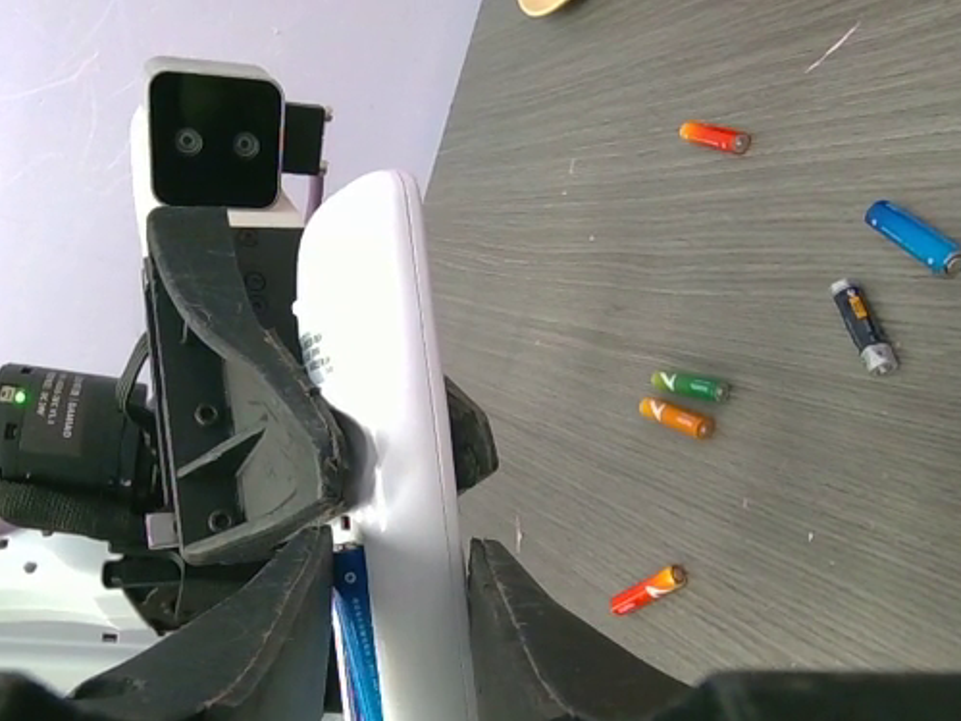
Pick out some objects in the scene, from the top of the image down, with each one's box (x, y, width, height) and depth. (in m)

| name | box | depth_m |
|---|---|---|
| orange battery | [680, 121, 71, 33] | 0.357 |
| black battery | [830, 280, 67, 96] | 0.270 |
| green battery | [651, 372, 79, 31] | 0.340 |
| orange battery | [639, 397, 75, 43] | 0.342 |
| orange battery | [610, 565, 76, 50] | 0.338 |

